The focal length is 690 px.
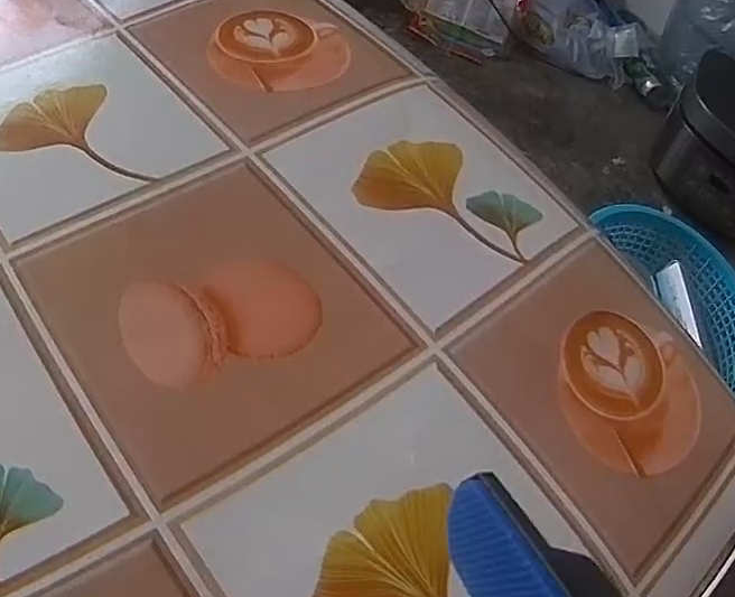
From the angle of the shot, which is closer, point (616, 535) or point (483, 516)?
point (483, 516)

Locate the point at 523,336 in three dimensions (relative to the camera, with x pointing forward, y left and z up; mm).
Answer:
(228, -53, -12)

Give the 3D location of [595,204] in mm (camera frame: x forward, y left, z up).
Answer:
(1036, -363, 141)

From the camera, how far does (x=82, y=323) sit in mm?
194

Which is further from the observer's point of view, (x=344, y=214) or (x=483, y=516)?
(x=344, y=214)

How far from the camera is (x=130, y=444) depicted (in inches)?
6.93

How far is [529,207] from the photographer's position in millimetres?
265

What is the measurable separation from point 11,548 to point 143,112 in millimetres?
172

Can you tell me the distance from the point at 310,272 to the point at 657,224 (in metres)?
0.60

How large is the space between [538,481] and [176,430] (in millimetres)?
107

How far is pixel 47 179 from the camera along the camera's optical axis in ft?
0.73

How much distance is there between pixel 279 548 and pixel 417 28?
1.18 meters

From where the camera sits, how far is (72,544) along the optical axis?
15.6 centimetres

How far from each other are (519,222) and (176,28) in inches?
6.77

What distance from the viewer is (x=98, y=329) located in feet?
0.64

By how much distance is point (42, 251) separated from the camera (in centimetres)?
20.5

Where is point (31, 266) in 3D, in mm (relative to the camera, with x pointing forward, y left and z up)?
(201, 106, 11)

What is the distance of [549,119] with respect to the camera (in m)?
1.14

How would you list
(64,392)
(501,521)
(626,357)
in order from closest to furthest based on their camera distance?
1. (501,521)
2. (64,392)
3. (626,357)

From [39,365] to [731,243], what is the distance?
45.78 inches

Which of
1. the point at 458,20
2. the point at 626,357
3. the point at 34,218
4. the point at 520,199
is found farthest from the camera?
the point at 458,20

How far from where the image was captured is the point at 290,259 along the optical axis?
22.6 centimetres
